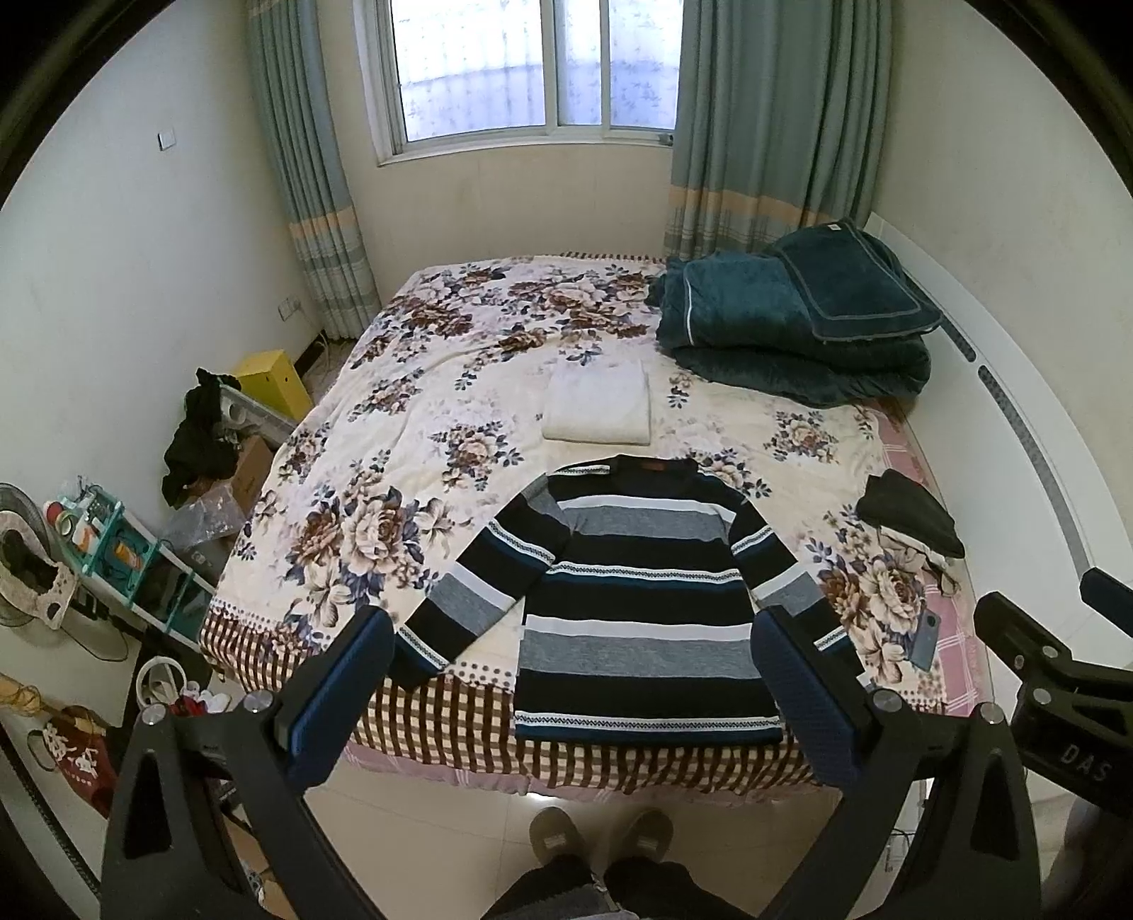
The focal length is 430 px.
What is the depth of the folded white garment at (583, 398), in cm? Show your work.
True span ≈ 24.4 cm
Edges: (545, 396), (650, 403)
Apparent span = √((650 - 545)² + (403 - 396)²) = 105 px
Distance from the camera = focal length × true span / apparent span = 430 × 24.4 / 105 = 99.9 cm
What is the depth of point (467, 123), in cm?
135.3
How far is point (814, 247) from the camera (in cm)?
106.0
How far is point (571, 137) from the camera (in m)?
1.352
